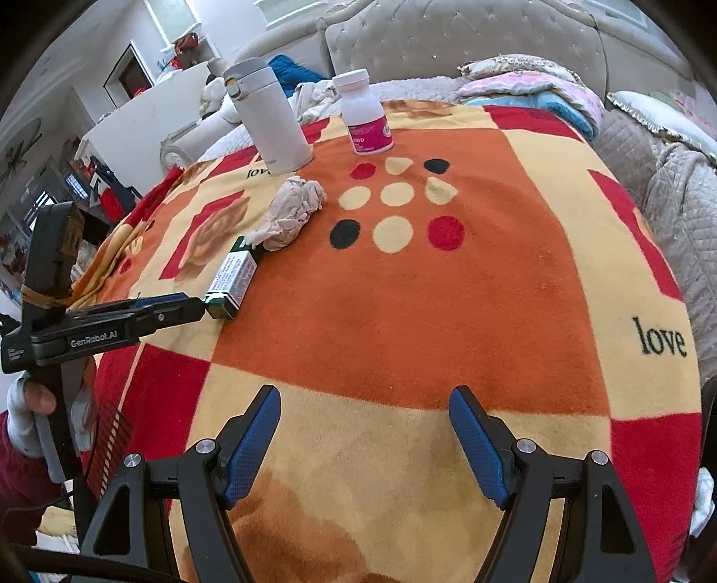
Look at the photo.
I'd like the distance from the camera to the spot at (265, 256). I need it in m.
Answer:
0.230
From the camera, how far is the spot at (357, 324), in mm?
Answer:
164
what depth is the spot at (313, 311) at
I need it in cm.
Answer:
18.1
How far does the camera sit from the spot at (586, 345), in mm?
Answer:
111
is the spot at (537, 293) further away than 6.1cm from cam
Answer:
Yes
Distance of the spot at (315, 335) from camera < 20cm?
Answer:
Yes
